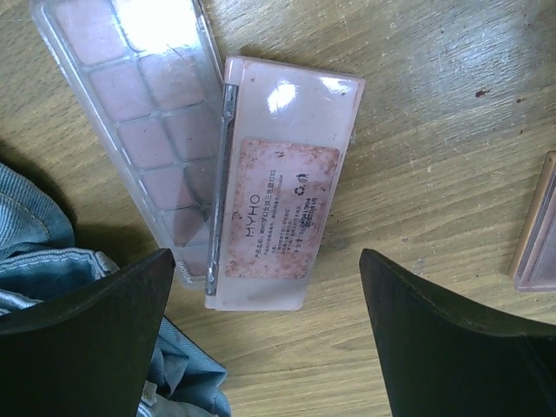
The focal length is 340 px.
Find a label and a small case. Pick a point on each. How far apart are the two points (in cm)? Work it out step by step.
Label: pixel (284, 178), depth ~ 12.3 cm
Small case: pixel (288, 113), depth ~ 11.1 cm
Difference across the image ~ 2.0 cm
Depth difference = 12.3 - 11.1 = 1.2 cm
Distance = sqrt(difference across the image**2 + depth difference**2) = sqrt(2.0**2 + 1.2**2) = 2.3 cm
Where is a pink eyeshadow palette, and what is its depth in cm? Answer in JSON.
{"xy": [140, 64], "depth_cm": 11.8}
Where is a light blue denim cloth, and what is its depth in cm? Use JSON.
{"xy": [41, 267], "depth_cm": 15.3}
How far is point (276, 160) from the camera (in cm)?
11.8
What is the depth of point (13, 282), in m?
0.15
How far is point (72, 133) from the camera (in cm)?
14.1
